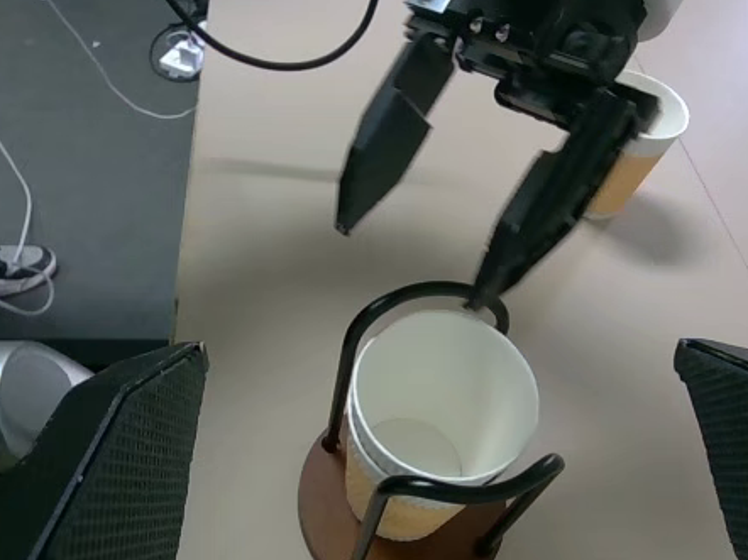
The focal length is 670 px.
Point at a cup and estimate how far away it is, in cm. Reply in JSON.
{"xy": [442, 401], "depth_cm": 29.7}
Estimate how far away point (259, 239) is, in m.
0.413
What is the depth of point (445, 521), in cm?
28.5
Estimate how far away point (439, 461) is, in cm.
30.5
